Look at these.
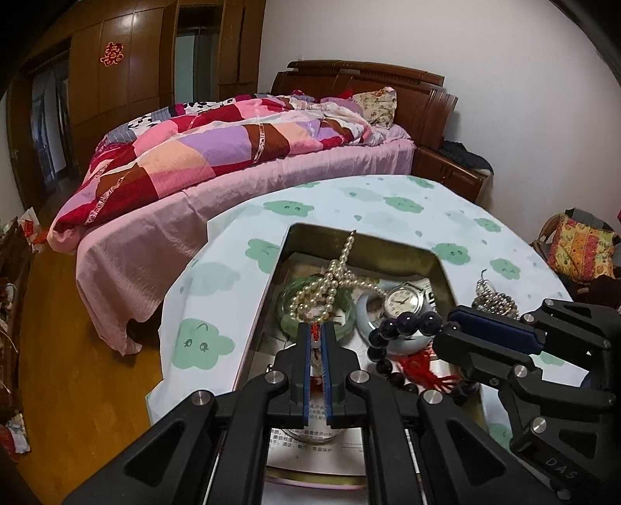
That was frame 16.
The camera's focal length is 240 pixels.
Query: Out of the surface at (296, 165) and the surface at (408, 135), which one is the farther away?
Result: the surface at (408, 135)
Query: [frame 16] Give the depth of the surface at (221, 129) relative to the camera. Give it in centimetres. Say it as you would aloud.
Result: seventy-four centimetres
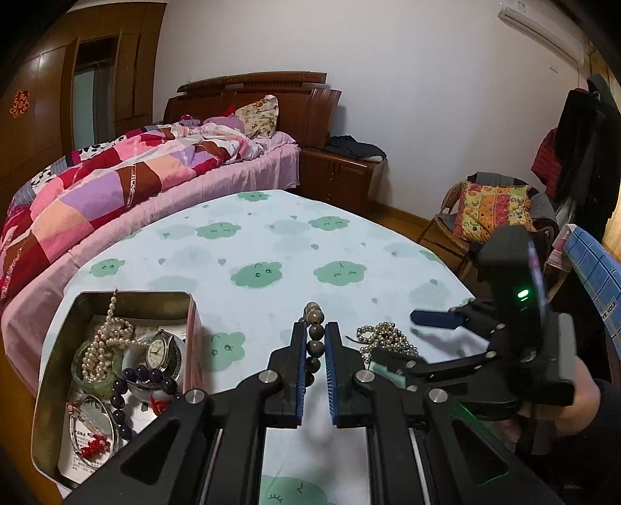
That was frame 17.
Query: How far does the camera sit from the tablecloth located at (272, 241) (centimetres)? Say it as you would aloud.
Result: thirty-five centimetres
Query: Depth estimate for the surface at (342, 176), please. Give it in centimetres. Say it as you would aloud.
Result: one hundred forty-eight centimetres
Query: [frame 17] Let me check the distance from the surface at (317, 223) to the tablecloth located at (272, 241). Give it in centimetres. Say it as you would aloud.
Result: nine centimetres
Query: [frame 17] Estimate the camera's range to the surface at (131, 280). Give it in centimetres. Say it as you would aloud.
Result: twenty-four centimetres
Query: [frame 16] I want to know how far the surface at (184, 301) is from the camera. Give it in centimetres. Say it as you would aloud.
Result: twenty centimetres
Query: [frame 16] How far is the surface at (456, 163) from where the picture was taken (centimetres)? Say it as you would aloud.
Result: one hundred twenty-eight centimetres
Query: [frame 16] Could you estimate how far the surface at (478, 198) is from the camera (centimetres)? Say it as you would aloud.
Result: one hundred twenty-eight centimetres
